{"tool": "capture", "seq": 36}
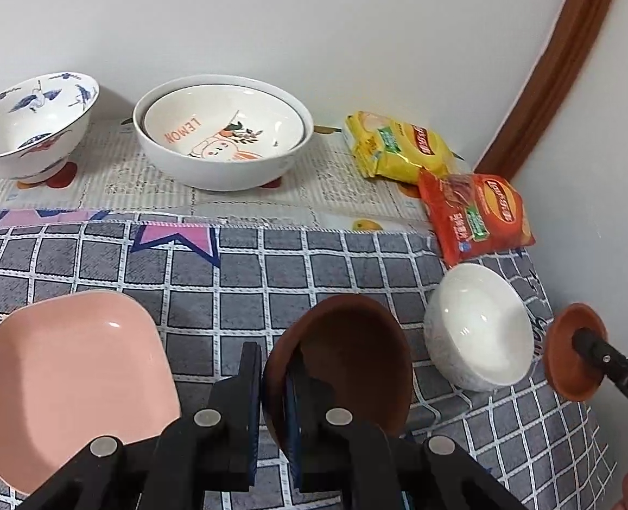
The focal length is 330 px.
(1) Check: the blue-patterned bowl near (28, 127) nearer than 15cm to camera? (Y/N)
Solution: N
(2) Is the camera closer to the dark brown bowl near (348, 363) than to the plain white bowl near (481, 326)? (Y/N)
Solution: Y
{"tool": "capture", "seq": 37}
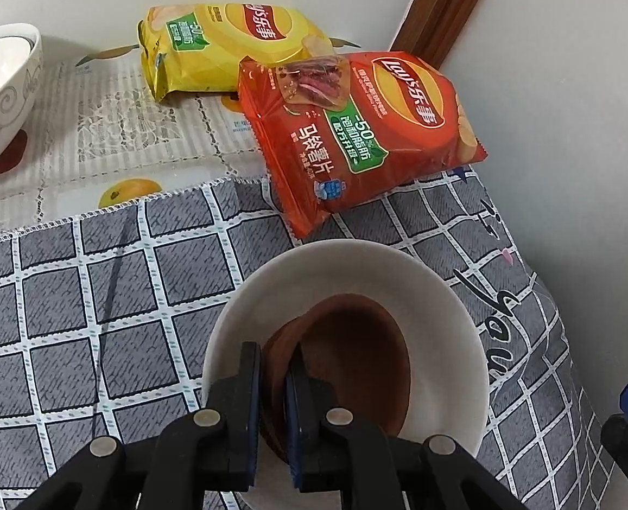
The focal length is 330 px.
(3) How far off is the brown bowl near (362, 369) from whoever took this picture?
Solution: 13.1cm
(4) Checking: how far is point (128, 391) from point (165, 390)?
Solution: 1.9cm
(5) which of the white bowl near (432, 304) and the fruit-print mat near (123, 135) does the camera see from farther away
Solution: The fruit-print mat
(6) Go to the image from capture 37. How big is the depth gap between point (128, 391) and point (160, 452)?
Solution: 7.3cm
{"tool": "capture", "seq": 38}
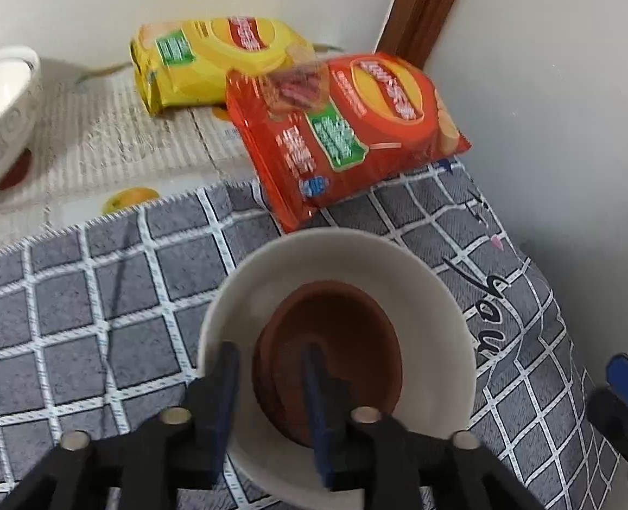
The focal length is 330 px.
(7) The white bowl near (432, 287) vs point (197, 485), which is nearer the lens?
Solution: Point (197, 485)
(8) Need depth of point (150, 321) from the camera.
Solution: 16.2cm
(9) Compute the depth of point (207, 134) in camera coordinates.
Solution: 24.4cm
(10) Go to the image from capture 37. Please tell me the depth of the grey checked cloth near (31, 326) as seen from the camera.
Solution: 12.3cm
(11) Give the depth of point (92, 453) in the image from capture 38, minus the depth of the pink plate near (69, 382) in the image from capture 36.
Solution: -12.2cm
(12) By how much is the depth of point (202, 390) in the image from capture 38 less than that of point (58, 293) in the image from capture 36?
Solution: 13.5cm
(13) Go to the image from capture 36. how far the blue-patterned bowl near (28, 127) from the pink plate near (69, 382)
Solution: 34.3cm
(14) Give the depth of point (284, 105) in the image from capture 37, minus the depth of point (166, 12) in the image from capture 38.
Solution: -7.6cm
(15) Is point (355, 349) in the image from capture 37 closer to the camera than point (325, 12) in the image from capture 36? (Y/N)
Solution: Y
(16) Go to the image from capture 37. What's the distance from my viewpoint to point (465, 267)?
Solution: 23.5cm
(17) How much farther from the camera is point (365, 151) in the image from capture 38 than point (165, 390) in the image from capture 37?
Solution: 6.7cm
